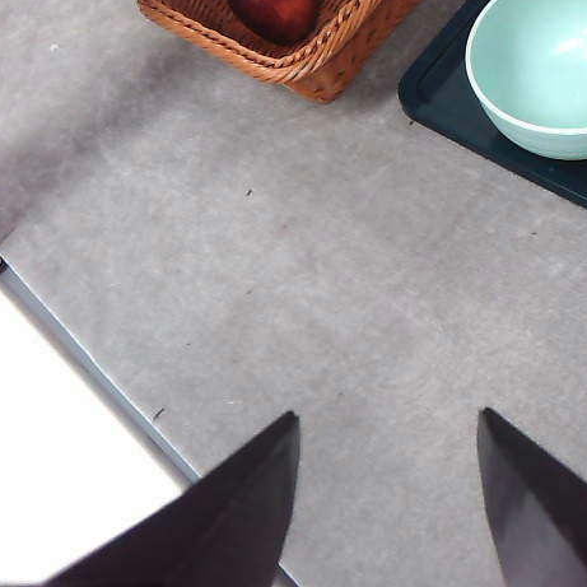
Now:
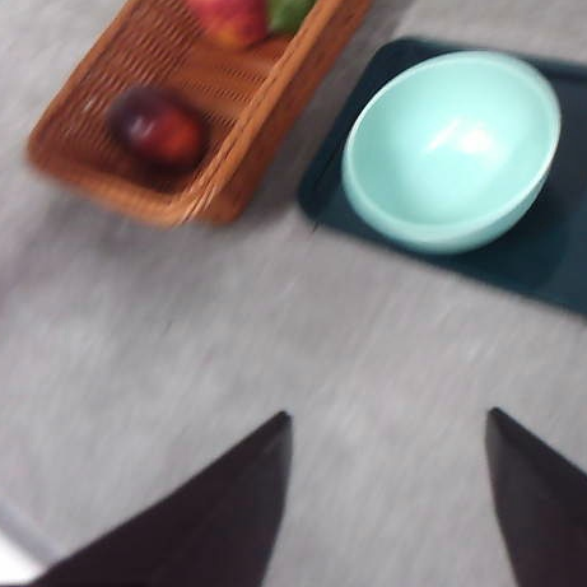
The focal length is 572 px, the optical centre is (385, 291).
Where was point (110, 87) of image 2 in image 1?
out of view
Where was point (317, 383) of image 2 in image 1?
[389, 271]
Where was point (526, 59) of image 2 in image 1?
out of view
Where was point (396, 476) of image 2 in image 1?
[454, 372]
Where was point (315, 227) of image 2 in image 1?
[412, 120]
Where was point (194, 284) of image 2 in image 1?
[281, 155]
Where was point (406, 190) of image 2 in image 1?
[521, 92]
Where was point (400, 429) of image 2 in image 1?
[466, 329]
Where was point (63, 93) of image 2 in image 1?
out of view
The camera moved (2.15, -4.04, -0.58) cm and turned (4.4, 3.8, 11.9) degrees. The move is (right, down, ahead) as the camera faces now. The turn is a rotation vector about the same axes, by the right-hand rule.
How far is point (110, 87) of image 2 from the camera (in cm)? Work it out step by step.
Same point in image 1: out of view, so can't triangulate
Depth ≈ 46.2 cm
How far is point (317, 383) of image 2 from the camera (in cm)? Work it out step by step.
Same point in image 1: (389, 271)
Lens distortion: small
Without the rotation = (389, 271) rotated by (-4.4, -3.8, -11.9) degrees = (352, 318)
Shift in y = 318 - 383 = -65 px
Pixels from centre = 318 - 291 = 27 px
Depth = (focal length × move down - pixels from centre × move ahead) / shift = (572 × (-4.04) - 27 × (-0.58)) / (-65) = (-2310.88 - (-15.66)) / (-65) = -2295.22 / (-65) = 35.3 cm
